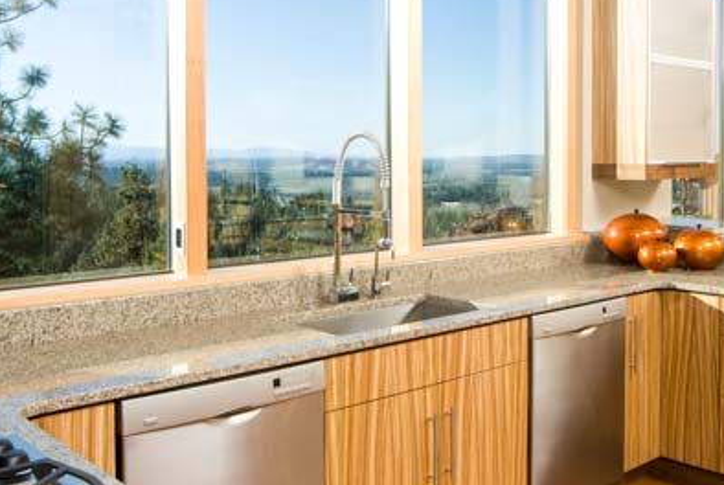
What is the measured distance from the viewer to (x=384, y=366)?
2.56 m

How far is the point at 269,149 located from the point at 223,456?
1.21 metres

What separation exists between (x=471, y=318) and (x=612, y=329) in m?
0.78

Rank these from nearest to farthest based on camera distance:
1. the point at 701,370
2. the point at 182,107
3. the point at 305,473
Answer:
1. the point at 305,473
2. the point at 182,107
3. the point at 701,370

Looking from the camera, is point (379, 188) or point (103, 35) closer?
point (103, 35)

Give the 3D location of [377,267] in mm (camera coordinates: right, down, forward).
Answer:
(65, 84, 3164)

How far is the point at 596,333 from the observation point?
126 inches

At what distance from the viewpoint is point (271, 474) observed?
234 centimetres

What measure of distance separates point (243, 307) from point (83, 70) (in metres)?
0.88

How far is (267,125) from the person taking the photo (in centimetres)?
310

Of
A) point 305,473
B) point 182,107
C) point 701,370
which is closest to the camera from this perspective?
point 305,473

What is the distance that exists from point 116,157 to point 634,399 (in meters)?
2.14

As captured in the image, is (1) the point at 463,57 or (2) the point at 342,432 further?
(1) the point at 463,57

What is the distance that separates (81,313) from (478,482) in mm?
1330

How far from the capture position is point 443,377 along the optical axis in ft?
8.95

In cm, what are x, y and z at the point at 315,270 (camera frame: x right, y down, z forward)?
(-15, 9, 308)

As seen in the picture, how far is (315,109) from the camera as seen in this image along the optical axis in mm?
3228

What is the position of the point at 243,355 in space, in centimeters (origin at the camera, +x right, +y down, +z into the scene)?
(-29, 28, 231)

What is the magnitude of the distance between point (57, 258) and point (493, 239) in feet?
6.03

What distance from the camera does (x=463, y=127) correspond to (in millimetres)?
3705

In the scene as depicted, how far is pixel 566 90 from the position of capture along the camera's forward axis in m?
3.92

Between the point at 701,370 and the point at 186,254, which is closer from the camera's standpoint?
the point at 186,254

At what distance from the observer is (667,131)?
3.85 m
